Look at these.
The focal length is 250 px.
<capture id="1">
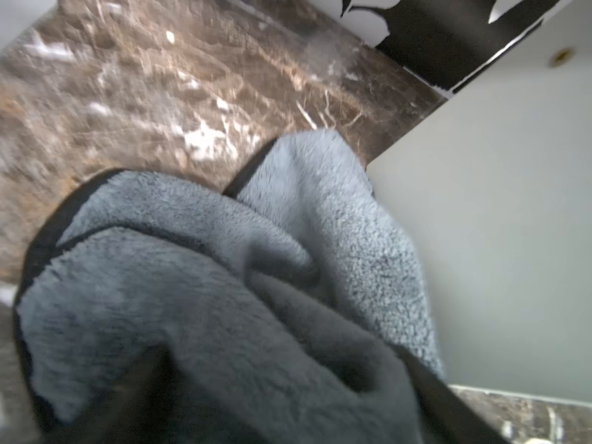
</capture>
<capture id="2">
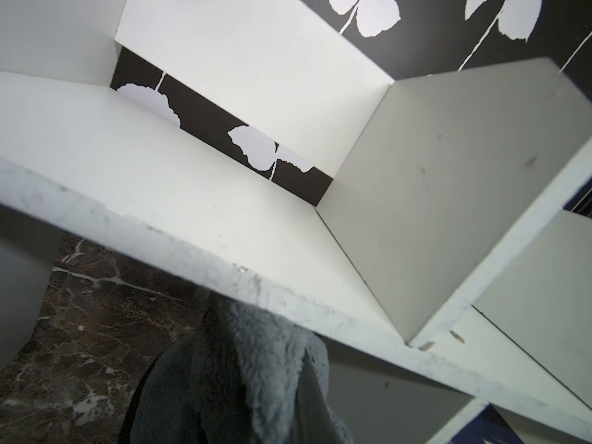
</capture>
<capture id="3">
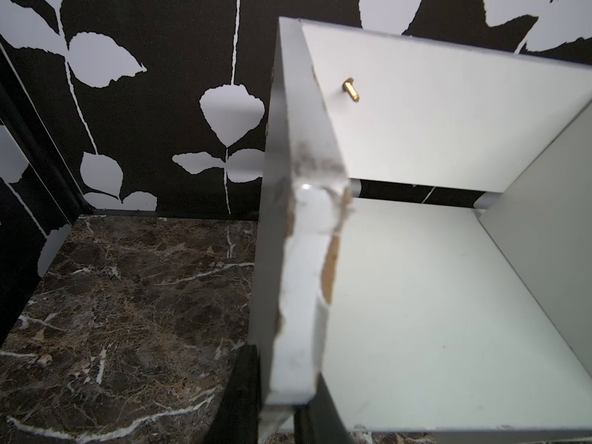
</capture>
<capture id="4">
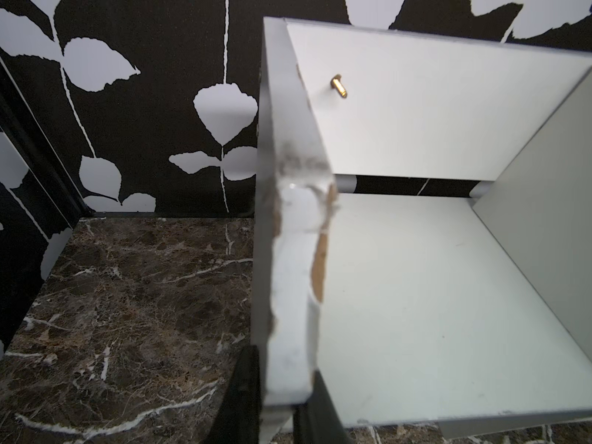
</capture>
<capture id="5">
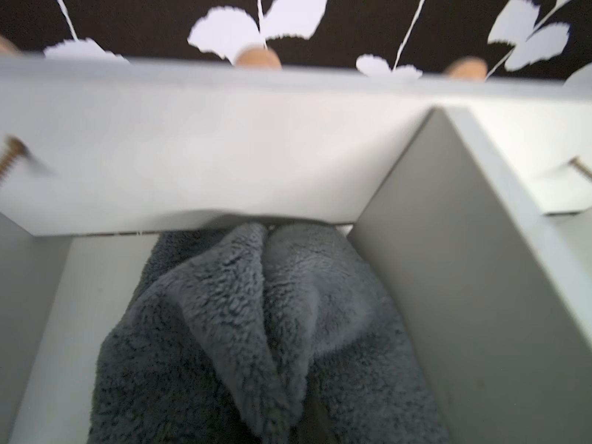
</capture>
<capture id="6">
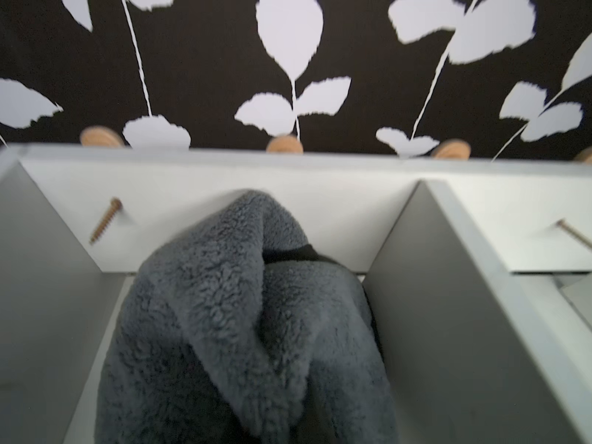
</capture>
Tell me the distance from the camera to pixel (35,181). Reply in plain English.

The camera depth at pixel (35,181) is 0.104m.

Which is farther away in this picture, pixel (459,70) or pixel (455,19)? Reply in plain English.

When pixel (459,70) and pixel (455,19) are compared by camera distance, the farther is pixel (459,70).

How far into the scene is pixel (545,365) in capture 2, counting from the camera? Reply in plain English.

From where the picture was taken, pixel (545,365) in capture 2 is about 0.206m away.

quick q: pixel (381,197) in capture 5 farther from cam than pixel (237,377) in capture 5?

yes

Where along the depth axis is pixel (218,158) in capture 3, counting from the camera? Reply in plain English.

Looking through the camera, pixel (218,158) in capture 3 is about 0.436m away.

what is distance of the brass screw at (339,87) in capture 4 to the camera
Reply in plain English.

Measured from the camera, the brass screw at (339,87) in capture 4 is 0.138m away.

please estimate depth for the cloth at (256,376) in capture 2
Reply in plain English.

The camera's distance to the cloth at (256,376) in capture 2 comes out to 0.067m.

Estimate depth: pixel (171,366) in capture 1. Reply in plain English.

The camera's distance to pixel (171,366) in capture 1 comes out to 0.074m.

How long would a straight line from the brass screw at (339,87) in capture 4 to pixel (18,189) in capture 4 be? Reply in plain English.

Pixel (18,189) in capture 4 lies at a distance from the brass screw at (339,87) in capture 4 of about 0.508m.

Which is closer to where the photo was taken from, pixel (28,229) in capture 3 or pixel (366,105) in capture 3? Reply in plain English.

Looking at pixel (28,229) in capture 3 and pixel (366,105) in capture 3, what sits nearer the lens is pixel (366,105) in capture 3.

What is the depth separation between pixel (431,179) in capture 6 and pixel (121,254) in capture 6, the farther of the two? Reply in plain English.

Subtracting the depth of pixel (431,179) in capture 6 from that of pixel (121,254) in capture 6 gives 0.021m.

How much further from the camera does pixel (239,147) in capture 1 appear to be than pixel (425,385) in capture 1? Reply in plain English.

The range offset of pixel (239,147) in capture 1 beyond pixel (425,385) in capture 1 is 0.090m.

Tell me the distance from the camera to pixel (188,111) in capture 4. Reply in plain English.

From where the picture was taken, pixel (188,111) in capture 4 is about 0.377m away.

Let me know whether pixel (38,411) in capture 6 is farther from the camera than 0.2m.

no

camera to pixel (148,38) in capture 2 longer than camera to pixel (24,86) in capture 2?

yes

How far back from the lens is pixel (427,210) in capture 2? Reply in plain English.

In camera coordinates, pixel (427,210) in capture 2 has a depth of 0.123m.

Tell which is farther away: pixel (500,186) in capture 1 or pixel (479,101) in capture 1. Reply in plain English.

When pixel (500,186) in capture 1 and pixel (479,101) in capture 1 are compared by camera distance, the farther is pixel (479,101) in capture 1.

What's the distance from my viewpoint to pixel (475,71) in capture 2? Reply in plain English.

Seen from the camera, pixel (475,71) in capture 2 lies at a depth of 0.128m.

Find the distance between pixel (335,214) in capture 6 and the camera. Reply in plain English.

The image puts pixel (335,214) in capture 6 at a depth of 0.131m.

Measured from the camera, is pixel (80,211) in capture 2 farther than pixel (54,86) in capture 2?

no

